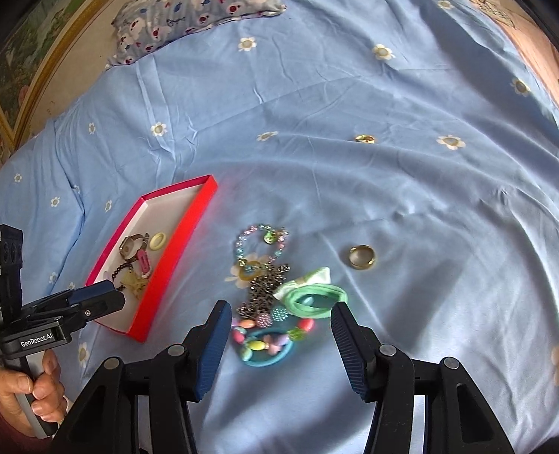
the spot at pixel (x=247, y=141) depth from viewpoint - 464mm
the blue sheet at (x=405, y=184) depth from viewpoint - 222mm
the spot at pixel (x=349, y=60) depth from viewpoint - 399mm
